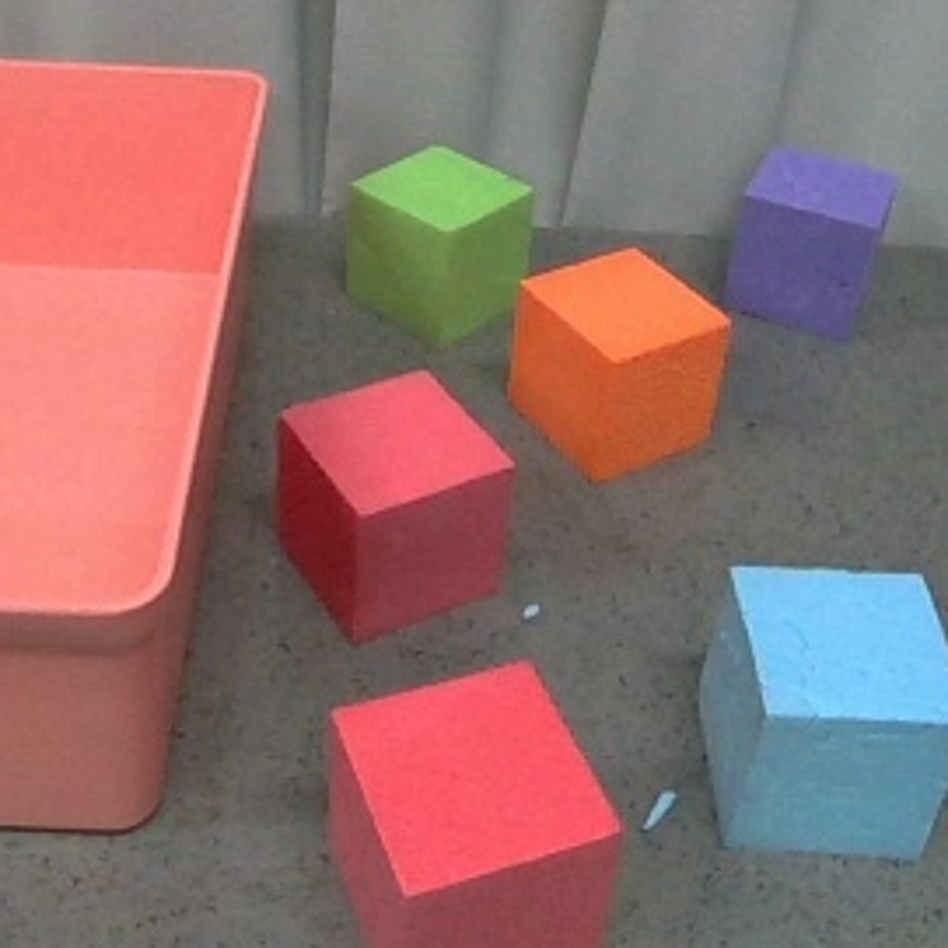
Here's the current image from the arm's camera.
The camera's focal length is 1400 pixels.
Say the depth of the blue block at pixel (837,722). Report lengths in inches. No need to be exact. Estimated at 15in.
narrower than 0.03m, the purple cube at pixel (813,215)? No
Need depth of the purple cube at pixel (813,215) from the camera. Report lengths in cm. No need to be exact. 64cm.
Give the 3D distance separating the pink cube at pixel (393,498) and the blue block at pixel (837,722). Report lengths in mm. Around 152mm.
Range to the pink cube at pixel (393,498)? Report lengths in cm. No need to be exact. I'd say 45cm.
